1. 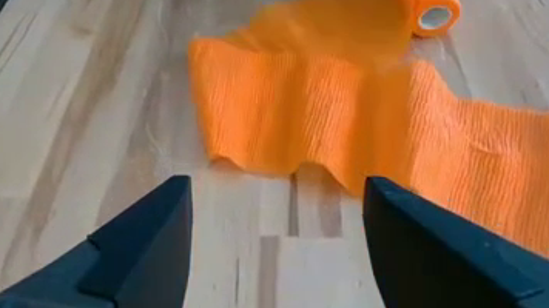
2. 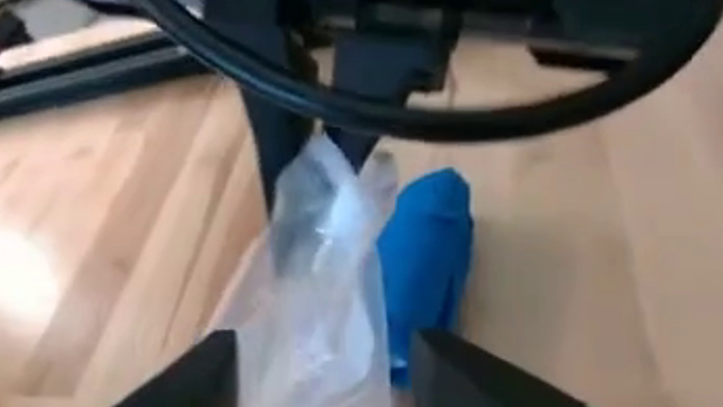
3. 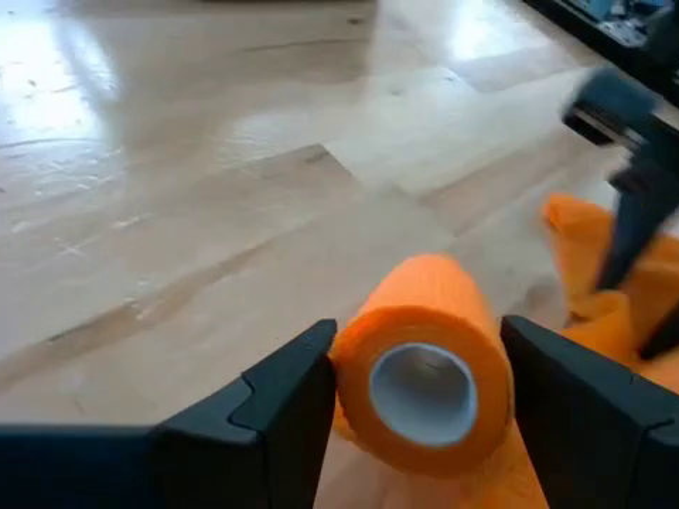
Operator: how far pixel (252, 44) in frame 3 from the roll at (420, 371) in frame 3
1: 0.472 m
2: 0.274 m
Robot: 2
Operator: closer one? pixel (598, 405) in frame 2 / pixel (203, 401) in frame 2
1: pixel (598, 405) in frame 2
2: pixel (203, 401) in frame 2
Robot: 2
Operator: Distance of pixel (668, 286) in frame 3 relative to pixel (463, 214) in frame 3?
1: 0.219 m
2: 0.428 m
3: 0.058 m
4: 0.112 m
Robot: 4
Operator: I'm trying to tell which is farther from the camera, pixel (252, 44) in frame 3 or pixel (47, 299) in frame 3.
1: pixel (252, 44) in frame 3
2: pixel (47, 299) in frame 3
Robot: 1
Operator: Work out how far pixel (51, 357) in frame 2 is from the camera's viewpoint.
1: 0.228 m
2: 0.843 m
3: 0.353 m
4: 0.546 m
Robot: 3
